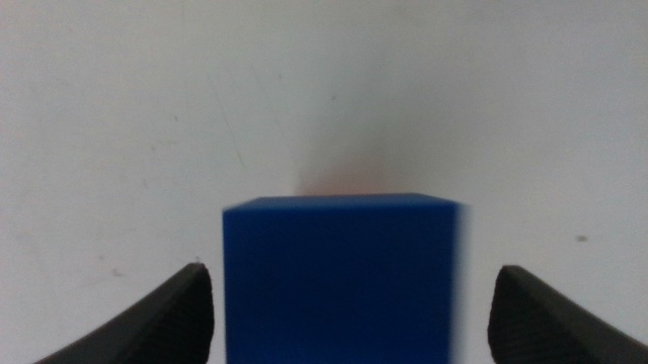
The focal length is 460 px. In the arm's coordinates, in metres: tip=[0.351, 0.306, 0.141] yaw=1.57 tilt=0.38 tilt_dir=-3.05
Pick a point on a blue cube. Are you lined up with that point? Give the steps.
Blue cube: at (342, 278)
Spot straight below the gripper: (348, 283)
Error right in the image ≈ -0.002 m
Error up in the image ≈ 0.002 m
Image right, in the arm's axes = (cos(yaw), sin(yaw)) = (cos(1.57), sin(1.57)) = (0.001, 1.000)
Image up, in the arm's axes = (-sin(yaw), cos(yaw)) = (-1.000, 0.001)
Move = error right · image right + error up · image up = -0.002 · (0.001, 1.000) + 0.002 · (-1.000, 0.001) = (-0.002, -0.002) m
Goal = tip + move = (0.351, 0.306) + (-0.002, -0.002) = (0.349, 0.304) m
Distance to move = √((-0.002)² + (-0.002)²) = 0.003 m
Lined up (within 0.02 m)? 0.003 < 0.02, so yes
